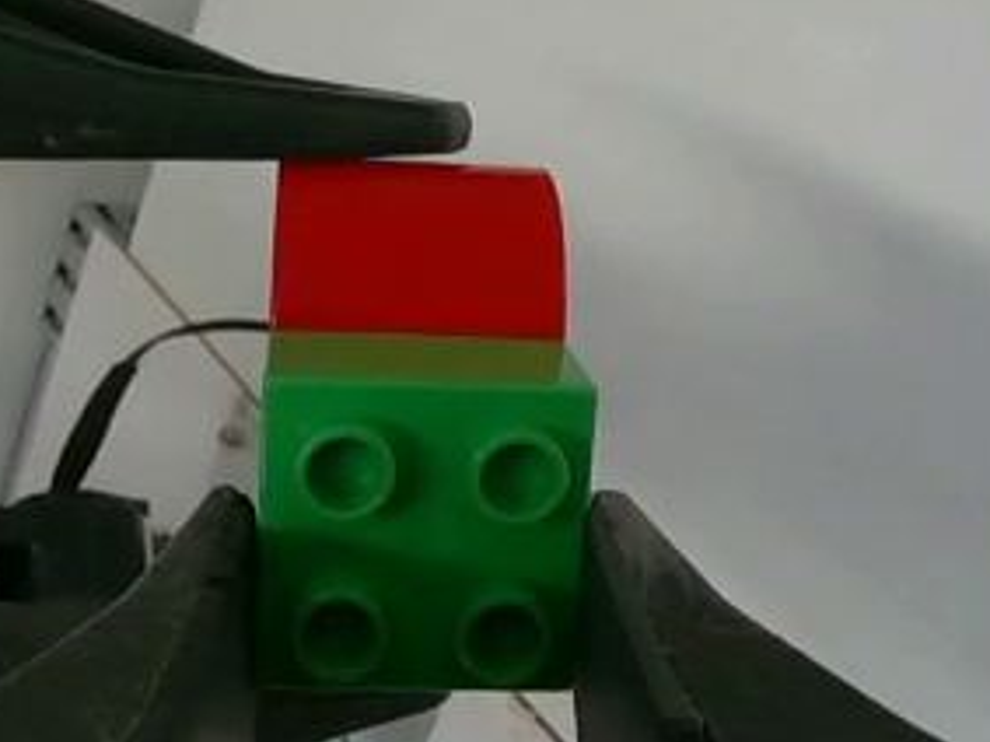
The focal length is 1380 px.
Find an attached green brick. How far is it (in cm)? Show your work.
Position in the image: (428, 463)
Opposite edges: (417, 687), (433, 338)
Size in pixels = sqrt((433 - 417)**2 + (687 - 338)**2) = 349 px
Real size ~ 3.5 cm
Distance from the camera = focal length * real size / size in pixels = 1380 * 3.5 / 349 = 13.8 cm
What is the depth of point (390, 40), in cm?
61.1
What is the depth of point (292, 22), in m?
0.676
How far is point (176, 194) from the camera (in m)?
0.755
